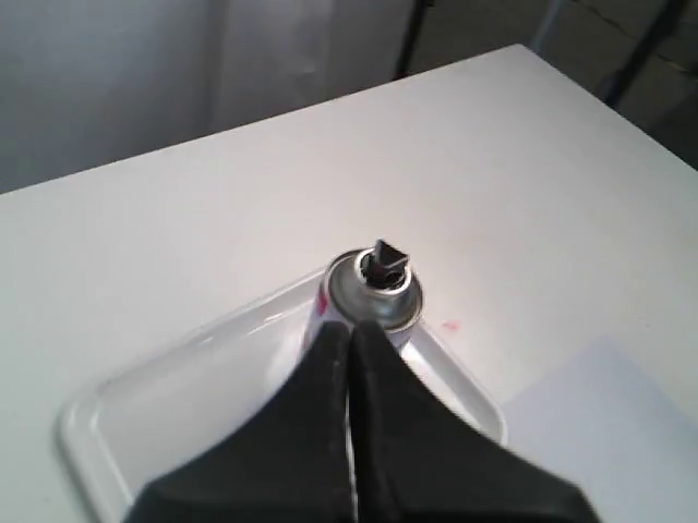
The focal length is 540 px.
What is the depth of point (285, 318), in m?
0.433
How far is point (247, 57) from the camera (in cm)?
73.0
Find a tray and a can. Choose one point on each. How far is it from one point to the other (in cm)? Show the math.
Tray: pixel (154, 416), depth ≈ 36.3 cm
Can: pixel (369, 283), depth ≈ 28.3 cm
Difference in the image plane ≈ 17.1 cm
Depth difference = 36.3 - 28.3 = 8.0 cm
Straight-line distance = √(difference in the image plane² + depth difference²) = √(17.1² + 8.0²) = 18.9 cm
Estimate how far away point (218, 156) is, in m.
0.539
